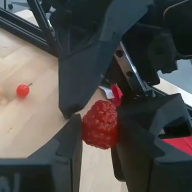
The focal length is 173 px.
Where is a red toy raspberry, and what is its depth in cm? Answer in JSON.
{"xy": [100, 124], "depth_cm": 9.3}
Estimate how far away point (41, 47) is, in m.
0.472
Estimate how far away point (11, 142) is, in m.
0.267
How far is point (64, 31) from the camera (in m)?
0.110
